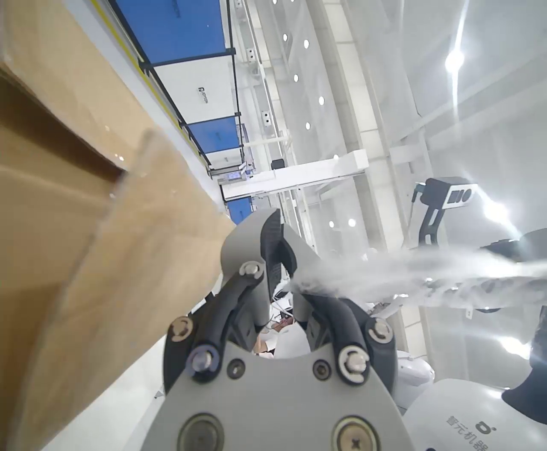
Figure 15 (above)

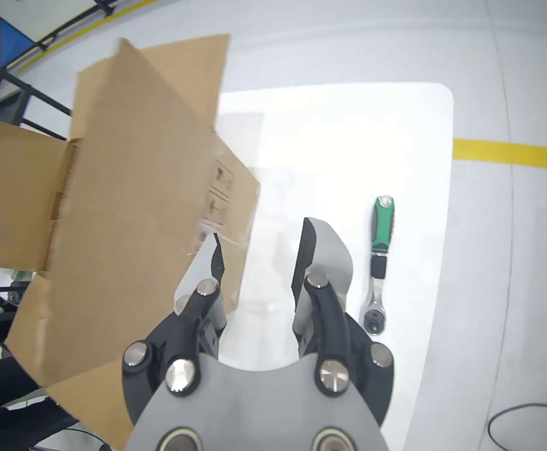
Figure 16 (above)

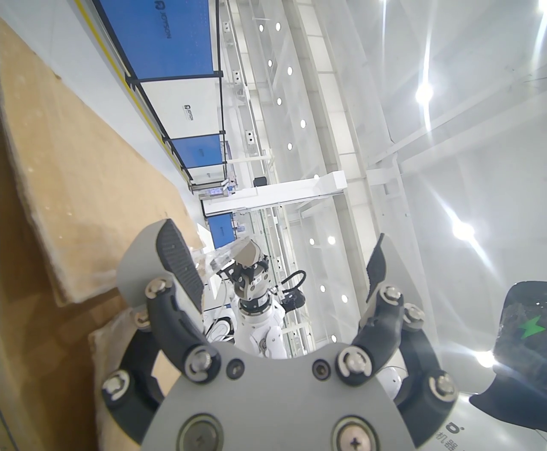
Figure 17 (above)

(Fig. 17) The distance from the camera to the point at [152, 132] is 10.1 ft.
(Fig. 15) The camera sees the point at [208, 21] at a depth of 6.5 ft.
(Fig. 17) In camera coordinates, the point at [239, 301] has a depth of 1.4 ft.
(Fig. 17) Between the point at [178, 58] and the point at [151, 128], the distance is 4.1 ft.
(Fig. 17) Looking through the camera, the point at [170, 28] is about 6.1 ft away.
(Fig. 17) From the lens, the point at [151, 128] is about 10.0 ft away.
